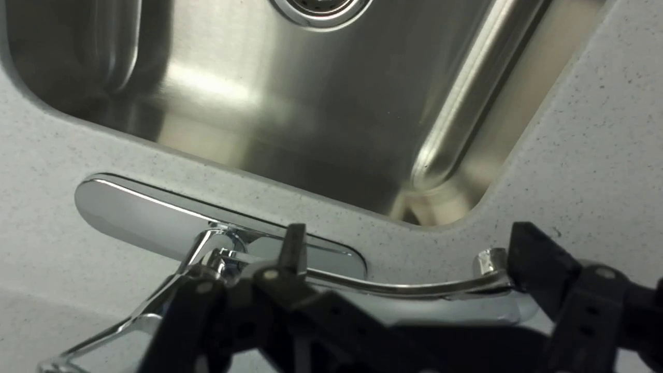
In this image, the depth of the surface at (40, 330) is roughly 356 millimetres.
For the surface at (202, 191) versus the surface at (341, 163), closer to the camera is the surface at (202, 191).
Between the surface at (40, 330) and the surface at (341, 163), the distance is 336 millimetres.
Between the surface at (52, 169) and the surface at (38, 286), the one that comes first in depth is the surface at (52, 169).
